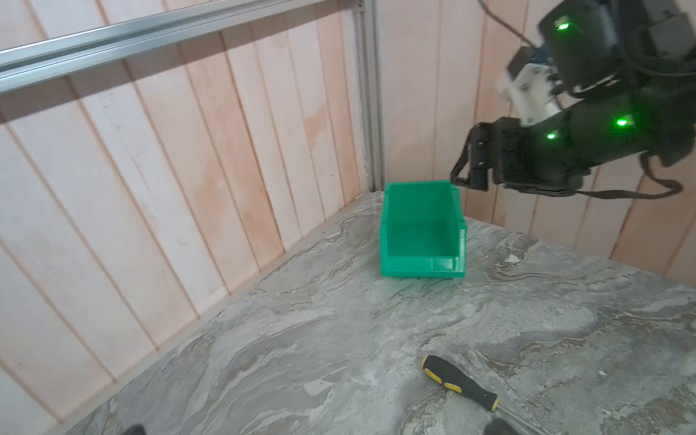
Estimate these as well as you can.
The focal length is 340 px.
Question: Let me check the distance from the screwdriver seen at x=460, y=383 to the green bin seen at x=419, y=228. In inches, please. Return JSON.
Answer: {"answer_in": 11.8}

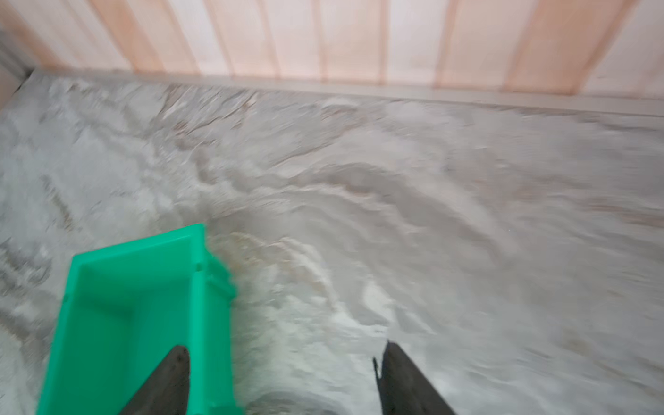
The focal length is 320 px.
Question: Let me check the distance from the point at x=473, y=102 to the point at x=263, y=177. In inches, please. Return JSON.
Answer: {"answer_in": 9.6}

